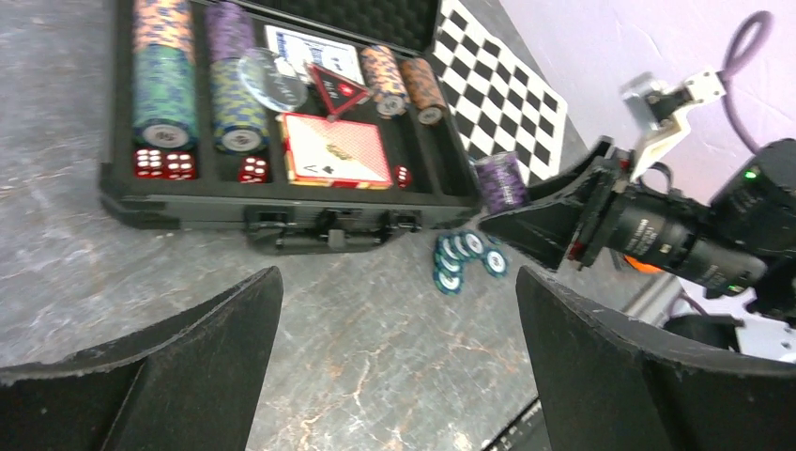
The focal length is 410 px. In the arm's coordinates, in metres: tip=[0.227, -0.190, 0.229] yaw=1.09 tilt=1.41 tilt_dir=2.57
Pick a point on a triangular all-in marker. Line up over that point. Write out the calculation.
Triangular all-in marker: at (341, 91)
Spot straight below the gripper: (258, 367)
Gap right in the picture ~ 0.017 m
Gap up in the picture ~ 0.232 m
Picture right, in the arm's axes = (cos(yaw), sin(yaw)) = (cos(1.09), sin(1.09)) = (0.462, 0.887)
Picture up, in the arm's axes = (-sin(yaw), cos(yaw)) = (-0.887, 0.462)
Move = gap right * picture right + gap up * picture up = 0.017 * (0.462, 0.887) + 0.232 * (-0.887, 0.462) = (-0.198, 0.122) m
Goal = tip + move = (0.227, -0.190) + (-0.198, 0.122) = (0.029, -0.068) m
Distance to move = sqrt((-0.198)**2 + 0.122**2) = 0.233 m
Lined up to begin with (within 0.02 m)? 0.233 >= 0.02, so no
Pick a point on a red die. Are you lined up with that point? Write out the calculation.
Red die: at (252, 174)
Spot straight below the gripper: (258, 367)
Gap right in the picture ~ -0.040 m
Gap up in the picture ~ 0.129 m
Picture right, in the arm's axes = (cos(yaw), sin(yaw)) = (cos(1.09), sin(1.09)) = (0.462, 0.887)
Picture up, in the arm's axes = (-sin(yaw), cos(yaw)) = (-0.887, 0.462)
Move = gap right * picture right + gap up * picture up = -0.040 * (0.462, 0.887) + 0.129 * (-0.887, 0.462) = (-0.133, 0.024) m
Goal = tip + move = (0.227, -0.190) + (-0.133, 0.024) = (0.094, -0.166) m
Distance to move = sqrt((-0.133)**2 + 0.024**2) = 0.135 m
Lined up (within 0.02 m)? 0.135 >= 0.02, so no
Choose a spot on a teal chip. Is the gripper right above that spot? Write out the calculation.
Teal chip: at (449, 284)
Spot straight below the gripper: (258, 367)
Gap right in the picture ~ 0.187 m
Gap up in the picture ~ 0.103 m
Picture right, in the arm's axes = (cos(yaw), sin(yaw)) = (cos(1.09), sin(1.09)) = (0.462, 0.887)
Picture up, in the arm's axes = (-sin(yaw), cos(yaw)) = (-0.887, 0.462)
Move = gap right * picture right + gap up * picture up = 0.187 * (0.462, 0.887) + 0.103 * (-0.887, 0.462) = (-0.005, 0.213) m
Goal = tip + move = (0.227, -0.190) + (-0.005, 0.213) = (0.222, 0.023) m
Distance to move = sqrt((-0.005)**2 + 0.213**2) = 0.213 m
Lined up (within 0.02 m)? 0.213 >= 0.02, so no
